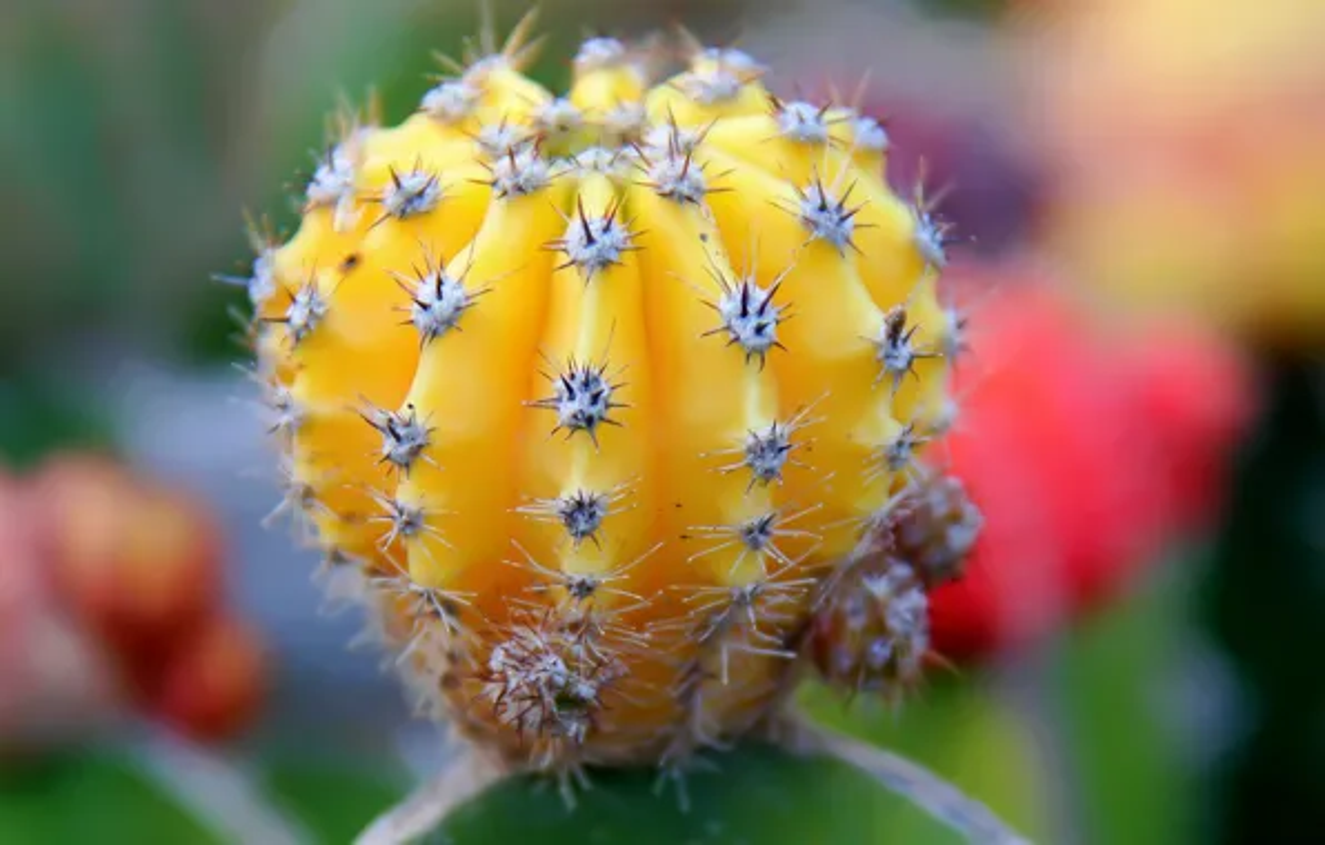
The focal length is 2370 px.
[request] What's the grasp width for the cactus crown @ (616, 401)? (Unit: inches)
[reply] ~1.7 in
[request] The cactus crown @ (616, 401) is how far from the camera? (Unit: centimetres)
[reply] ~13.8 cm
